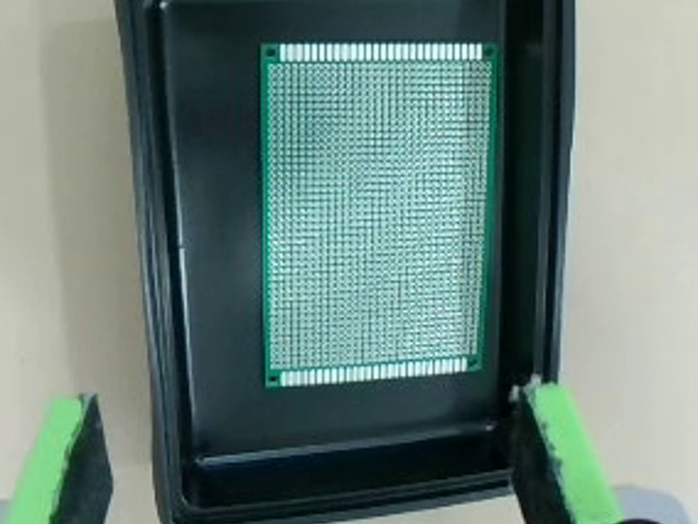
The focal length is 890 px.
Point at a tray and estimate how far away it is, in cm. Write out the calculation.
Pixel: (151, 286)
Edge pixels: (140, 242), (565, 230)
Span in pixels = √((565 − 140)² + (242 − 230)²) = 425 px
Actual span ≈ 13.4 cm
Distance = focal length × actual span / span in pixels = 890 × 13.4 / 425 = 28.1 cm
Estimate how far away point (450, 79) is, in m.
0.291
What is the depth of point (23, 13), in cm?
26.8
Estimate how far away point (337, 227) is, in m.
0.296
